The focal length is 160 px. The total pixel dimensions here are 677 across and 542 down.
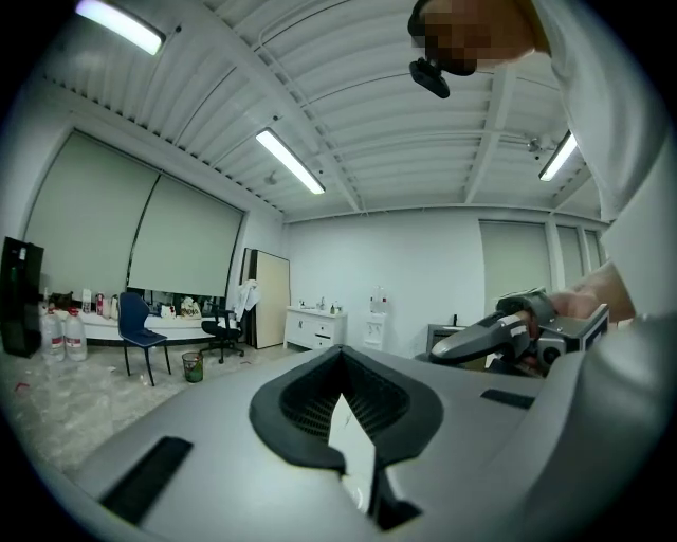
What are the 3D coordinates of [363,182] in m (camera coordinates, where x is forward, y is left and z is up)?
(2.478, -0.399, 1.459)

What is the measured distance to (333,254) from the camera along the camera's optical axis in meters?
3.27

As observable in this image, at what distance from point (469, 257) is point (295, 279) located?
11.325ft

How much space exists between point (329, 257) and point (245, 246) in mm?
1738

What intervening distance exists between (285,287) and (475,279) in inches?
144.72

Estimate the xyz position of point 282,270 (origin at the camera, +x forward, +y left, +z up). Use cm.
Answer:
(349.1, 127.5, -2.5)

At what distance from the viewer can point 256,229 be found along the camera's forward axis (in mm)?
3181

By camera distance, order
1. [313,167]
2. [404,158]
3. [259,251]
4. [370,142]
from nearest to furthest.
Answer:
[370,142], [404,158], [313,167], [259,251]

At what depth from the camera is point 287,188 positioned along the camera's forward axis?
280.9 centimetres

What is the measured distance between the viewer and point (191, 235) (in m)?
2.17

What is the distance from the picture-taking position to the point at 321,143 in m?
1.66

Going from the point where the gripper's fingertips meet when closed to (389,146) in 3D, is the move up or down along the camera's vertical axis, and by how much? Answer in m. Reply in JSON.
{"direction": "up", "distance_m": 1.616}

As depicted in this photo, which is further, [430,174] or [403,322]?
[403,322]

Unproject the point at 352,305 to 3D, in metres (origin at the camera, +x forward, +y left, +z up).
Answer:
(2.937, -0.247, -0.674)

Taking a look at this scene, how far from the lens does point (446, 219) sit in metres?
2.50

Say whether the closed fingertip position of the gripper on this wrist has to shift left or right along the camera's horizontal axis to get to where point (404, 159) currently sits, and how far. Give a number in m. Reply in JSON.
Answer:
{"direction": "right", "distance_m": 0.888}

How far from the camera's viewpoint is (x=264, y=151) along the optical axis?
73.82 inches

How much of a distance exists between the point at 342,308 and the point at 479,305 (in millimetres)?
2404

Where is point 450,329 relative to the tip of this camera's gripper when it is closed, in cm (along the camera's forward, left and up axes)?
(176.4, -151.5, -78.1)

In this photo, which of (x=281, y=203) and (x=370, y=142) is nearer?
(x=370, y=142)

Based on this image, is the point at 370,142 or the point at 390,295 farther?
the point at 390,295

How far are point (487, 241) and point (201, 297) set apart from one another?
17.048ft

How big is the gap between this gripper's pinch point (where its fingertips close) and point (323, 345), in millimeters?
2715

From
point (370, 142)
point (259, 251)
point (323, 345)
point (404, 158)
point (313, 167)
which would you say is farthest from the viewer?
point (259, 251)

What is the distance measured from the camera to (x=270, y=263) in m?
3.19

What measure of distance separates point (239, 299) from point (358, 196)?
2752 millimetres

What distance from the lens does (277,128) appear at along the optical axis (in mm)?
1499
